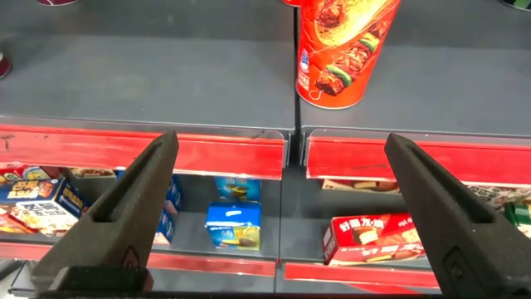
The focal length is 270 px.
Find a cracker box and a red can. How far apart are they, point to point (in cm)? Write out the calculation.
Cracker box: pixel (369, 237), depth ≈ 43.7 cm
Red can: pixel (345, 25), depth ≈ 18.8 cm
Offset in the image plane ≈ 25.6 cm
Depth offset = 43.7 - 18.8 = 24.9 cm
Total distance = √(offset in the image plane² + depth offset²) = √(25.6² + 24.9²) = 35.7 cm
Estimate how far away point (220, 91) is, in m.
0.266
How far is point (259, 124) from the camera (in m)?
0.239
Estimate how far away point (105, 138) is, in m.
0.242
